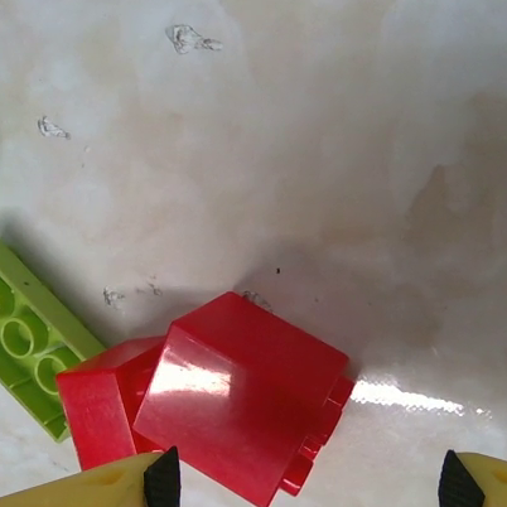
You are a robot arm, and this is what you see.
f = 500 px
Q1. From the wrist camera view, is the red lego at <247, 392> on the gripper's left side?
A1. Yes

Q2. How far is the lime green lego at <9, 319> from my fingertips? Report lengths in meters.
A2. Approx. 0.110 meters

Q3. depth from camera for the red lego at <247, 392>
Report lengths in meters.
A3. Approx. 0.110 meters

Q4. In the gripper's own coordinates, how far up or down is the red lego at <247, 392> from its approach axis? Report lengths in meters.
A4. Up: 0.004 meters

